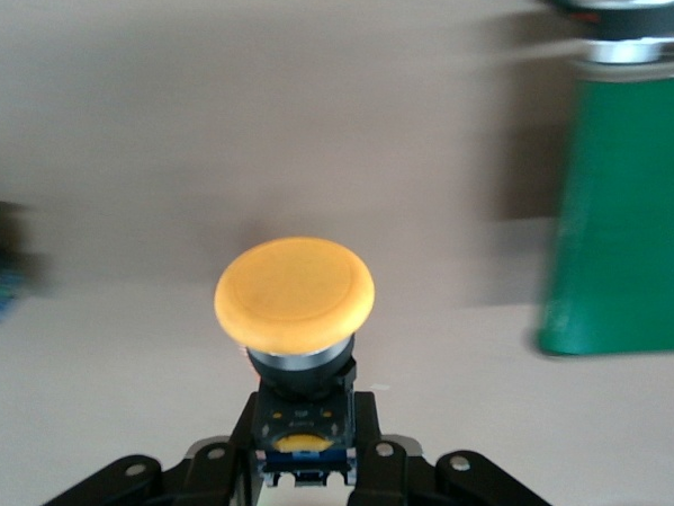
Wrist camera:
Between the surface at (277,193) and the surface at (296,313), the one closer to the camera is the surface at (296,313).
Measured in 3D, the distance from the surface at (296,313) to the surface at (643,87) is 15.6 centimeters.
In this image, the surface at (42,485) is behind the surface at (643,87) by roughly 29.9 centimeters.
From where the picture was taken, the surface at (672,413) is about 37.7 centimeters away.
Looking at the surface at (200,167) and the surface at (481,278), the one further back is the surface at (481,278).
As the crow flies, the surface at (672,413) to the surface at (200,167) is 43.6 centimeters.
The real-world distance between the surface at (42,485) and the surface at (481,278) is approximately 49.6 centimeters.
